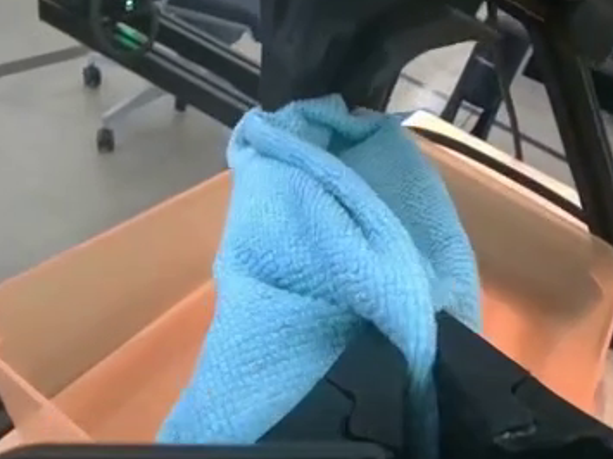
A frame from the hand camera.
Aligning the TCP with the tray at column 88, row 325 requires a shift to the left.
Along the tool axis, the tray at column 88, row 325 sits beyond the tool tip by 0.10 m.
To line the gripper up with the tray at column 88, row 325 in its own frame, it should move 0.11 m left and 0.06 m down.
